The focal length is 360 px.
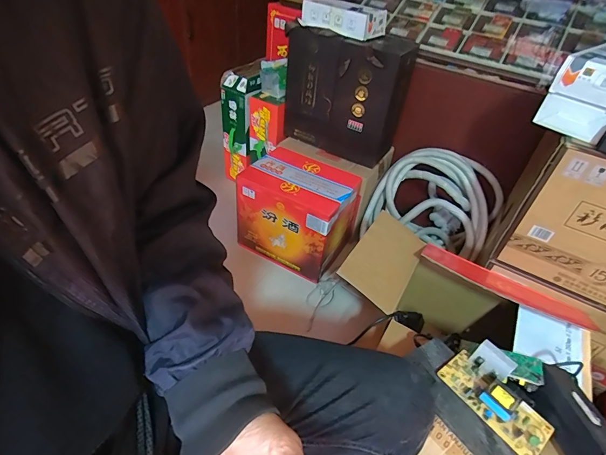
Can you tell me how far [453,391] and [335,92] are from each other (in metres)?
0.881

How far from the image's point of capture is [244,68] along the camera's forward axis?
4.267 feet

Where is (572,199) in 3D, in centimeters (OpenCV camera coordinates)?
(53.3, -5.6, 70.4)

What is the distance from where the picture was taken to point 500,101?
101.2cm

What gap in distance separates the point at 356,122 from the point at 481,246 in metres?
0.566

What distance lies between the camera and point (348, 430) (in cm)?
43.7

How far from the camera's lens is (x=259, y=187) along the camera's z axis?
1057 millimetres

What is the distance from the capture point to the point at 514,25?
104.9 cm

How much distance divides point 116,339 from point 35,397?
77 millimetres

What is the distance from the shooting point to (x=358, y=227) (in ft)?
4.246

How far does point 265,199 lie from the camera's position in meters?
1.067

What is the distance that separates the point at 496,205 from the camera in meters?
1.169

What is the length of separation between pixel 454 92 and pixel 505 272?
0.590 meters

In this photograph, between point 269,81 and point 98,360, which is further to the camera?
point 269,81

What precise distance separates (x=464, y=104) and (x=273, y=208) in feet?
2.238

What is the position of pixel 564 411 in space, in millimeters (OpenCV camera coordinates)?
(399, 280, 542)

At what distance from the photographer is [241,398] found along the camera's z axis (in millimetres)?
298

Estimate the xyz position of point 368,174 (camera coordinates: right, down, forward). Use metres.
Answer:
(0.218, -0.177, 1.183)

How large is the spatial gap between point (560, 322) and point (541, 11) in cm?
95.4

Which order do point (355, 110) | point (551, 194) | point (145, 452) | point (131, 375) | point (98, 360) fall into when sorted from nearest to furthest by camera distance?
point (98, 360) < point (131, 375) < point (145, 452) < point (551, 194) < point (355, 110)

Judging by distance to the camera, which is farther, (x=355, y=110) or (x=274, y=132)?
(x=274, y=132)

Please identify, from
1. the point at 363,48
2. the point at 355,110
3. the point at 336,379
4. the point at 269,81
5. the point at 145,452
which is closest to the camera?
the point at 145,452

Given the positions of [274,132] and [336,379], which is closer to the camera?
[336,379]
